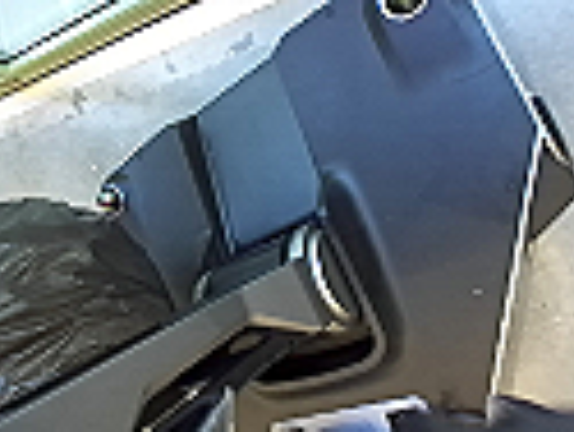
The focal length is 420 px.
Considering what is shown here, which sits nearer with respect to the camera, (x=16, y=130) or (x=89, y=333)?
(x=89, y=333)

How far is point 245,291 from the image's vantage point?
38.3cm

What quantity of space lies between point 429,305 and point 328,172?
19.4 centimetres

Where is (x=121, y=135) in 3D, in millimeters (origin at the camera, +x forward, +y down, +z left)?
(1158, -222, 453)

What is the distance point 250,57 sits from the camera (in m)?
0.90

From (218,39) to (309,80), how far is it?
1.654 feet

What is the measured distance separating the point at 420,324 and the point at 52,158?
1279 mm

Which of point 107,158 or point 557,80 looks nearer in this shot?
point 557,80

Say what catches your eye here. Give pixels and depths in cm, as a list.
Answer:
- bag (25,301): 36.9 cm

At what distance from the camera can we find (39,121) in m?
1.33

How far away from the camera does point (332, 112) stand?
1.671 ft

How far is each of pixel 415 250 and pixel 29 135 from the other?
136.2 cm

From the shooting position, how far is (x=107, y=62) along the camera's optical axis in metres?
1.14

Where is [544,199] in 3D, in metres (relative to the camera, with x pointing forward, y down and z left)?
(0.415, -0.016, -0.263)

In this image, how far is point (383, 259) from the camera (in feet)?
1.53

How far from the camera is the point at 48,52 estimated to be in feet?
3.85

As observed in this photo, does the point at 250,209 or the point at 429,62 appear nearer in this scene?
the point at 429,62

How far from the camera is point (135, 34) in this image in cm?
106.9
